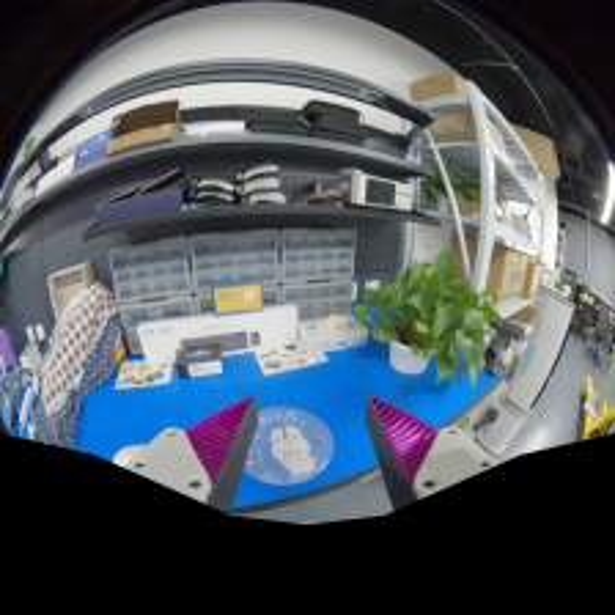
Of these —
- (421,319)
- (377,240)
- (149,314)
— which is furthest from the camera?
(377,240)

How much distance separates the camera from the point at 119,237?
654mm

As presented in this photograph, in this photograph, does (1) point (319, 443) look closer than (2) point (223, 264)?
Yes

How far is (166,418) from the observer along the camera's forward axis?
46.7 cm

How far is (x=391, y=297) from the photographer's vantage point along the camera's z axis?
0.675m

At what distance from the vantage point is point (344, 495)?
1.004m

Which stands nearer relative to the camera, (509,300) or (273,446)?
(273,446)

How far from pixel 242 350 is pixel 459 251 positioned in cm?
128.5

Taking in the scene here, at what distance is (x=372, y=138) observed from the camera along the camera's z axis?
0.832 metres

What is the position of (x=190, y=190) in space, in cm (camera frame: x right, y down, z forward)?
(-32.5, -32.1, 55.1)

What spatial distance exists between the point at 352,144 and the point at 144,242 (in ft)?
2.514

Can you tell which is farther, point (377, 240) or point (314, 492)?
point (377, 240)

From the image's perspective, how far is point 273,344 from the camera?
0.793m

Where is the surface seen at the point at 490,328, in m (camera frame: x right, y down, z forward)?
(0.702, 0.083, 0.725)

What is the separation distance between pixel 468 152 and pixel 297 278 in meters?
0.939

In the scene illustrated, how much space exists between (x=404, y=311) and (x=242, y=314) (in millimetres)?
466

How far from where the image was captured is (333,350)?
0.794m

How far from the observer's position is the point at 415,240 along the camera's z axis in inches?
43.35

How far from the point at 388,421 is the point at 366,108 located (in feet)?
3.951

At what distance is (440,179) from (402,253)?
1.415 feet

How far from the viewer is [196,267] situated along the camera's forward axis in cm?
67.1

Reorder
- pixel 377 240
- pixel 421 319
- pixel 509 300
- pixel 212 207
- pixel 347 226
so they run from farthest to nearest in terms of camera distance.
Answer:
pixel 509 300
pixel 377 240
pixel 347 226
pixel 421 319
pixel 212 207

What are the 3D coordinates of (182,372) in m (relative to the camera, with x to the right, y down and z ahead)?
(-0.363, 0.189, 0.609)
